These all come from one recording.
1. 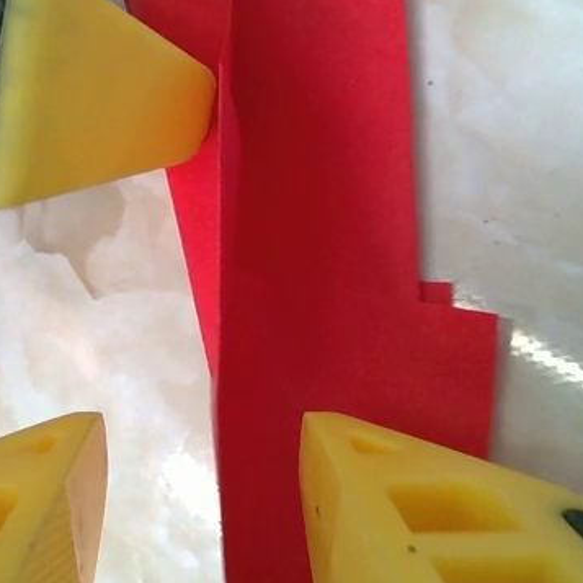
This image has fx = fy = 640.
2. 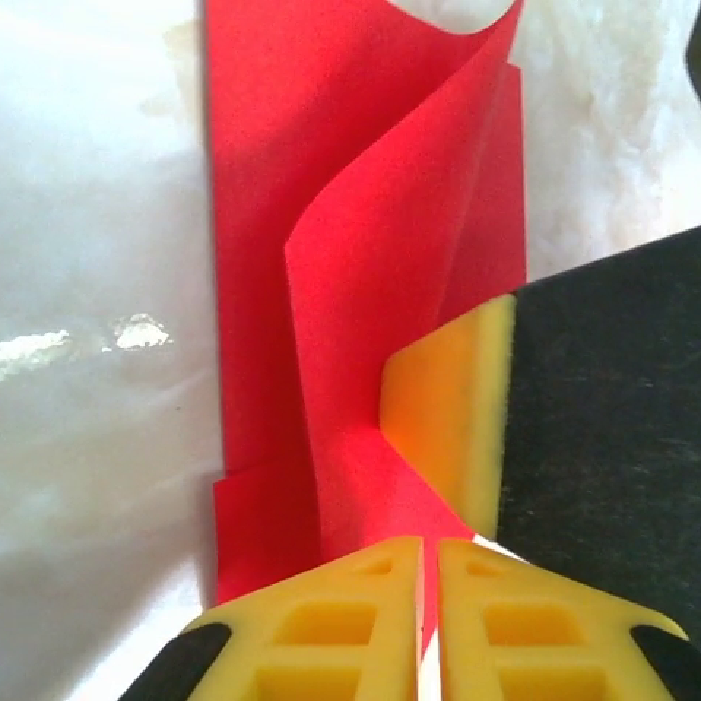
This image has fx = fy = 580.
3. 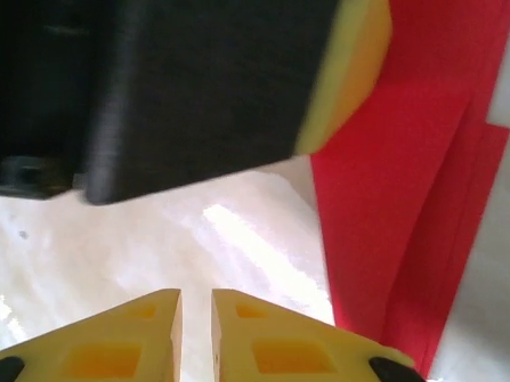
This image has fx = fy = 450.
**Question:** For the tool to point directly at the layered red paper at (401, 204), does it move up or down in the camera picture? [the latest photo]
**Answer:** up

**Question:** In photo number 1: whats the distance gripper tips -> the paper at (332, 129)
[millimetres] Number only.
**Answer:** 61

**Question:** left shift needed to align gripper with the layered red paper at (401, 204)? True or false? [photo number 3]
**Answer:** false

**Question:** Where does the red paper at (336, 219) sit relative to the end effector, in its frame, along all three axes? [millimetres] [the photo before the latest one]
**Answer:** 19 to the left, 46 up and 46 forward

